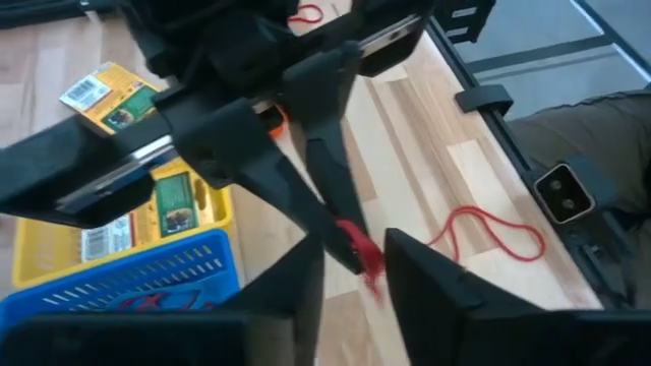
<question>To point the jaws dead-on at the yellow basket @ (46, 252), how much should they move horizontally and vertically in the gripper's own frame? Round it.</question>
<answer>left 22 centimeters and down 8 centimeters</answer>
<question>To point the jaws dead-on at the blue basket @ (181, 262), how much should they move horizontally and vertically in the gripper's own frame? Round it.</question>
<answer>left 12 centimeters and down 8 centimeters</answer>
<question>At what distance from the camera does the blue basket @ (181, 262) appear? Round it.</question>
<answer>about 25 centimeters</answer>
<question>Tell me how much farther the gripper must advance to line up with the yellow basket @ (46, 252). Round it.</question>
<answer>about 12 centimeters</answer>
